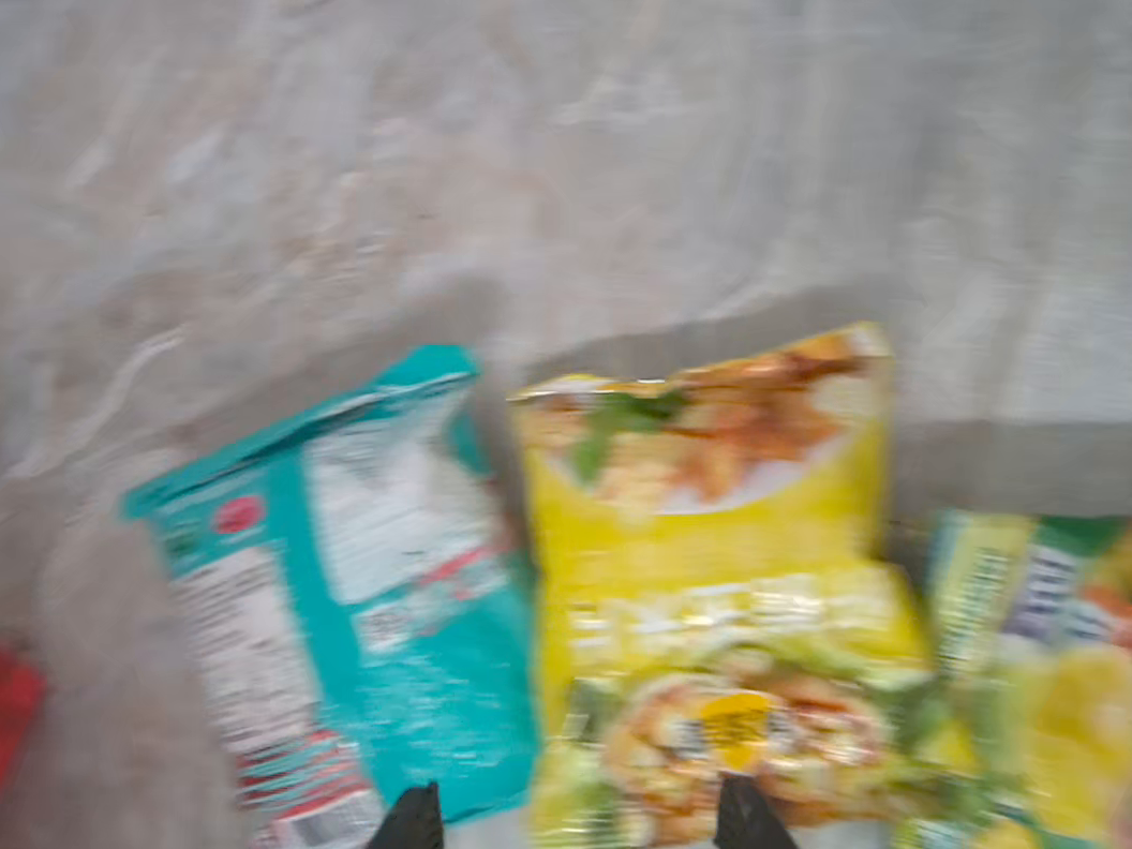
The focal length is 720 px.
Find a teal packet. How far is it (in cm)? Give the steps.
Pixel: (363, 582)
Opposite edges: (202, 672), (519, 557)
Size in the image = √((519 − 202)² + (672 − 557)²) = 337 px
Real size ≈ 11.5 cm
Distance = focal length × real size ÷ size in the image = 720 × 11.5 ÷ 337 = 24.6 cm
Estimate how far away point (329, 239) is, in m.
0.300
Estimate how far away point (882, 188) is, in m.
0.276
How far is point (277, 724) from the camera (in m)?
0.241
